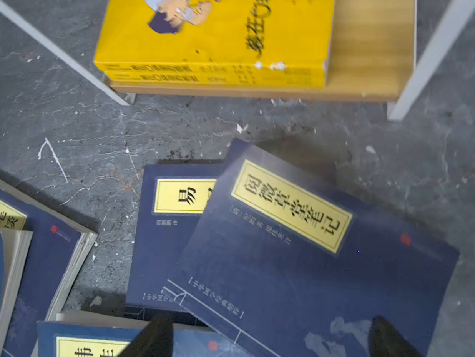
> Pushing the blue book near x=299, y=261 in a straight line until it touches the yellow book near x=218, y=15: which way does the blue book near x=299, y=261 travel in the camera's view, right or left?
left
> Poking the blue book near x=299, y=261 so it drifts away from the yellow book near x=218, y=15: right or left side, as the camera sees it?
left
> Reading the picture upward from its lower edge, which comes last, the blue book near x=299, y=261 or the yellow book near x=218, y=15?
the yellow book
